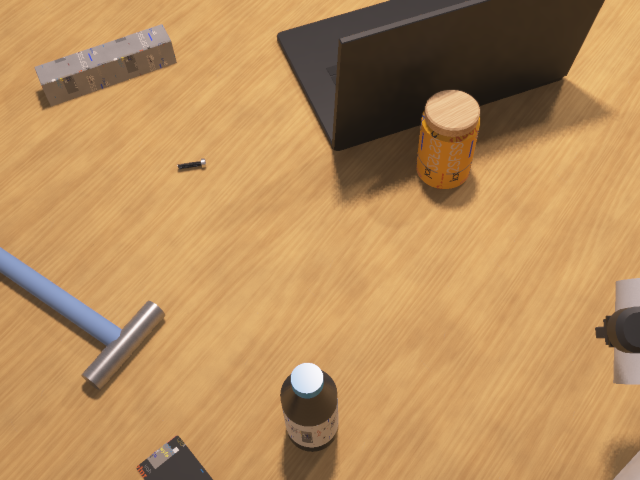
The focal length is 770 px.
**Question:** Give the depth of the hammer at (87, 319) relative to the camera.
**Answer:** About 88 centimeters

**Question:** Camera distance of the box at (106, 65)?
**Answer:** About 108 centimeters

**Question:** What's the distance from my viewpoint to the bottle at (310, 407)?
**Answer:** About 73 centimeters

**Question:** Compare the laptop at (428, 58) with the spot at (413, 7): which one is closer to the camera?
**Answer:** The laptop at (428, 58)

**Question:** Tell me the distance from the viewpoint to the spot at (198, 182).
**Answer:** About 101 centimeters

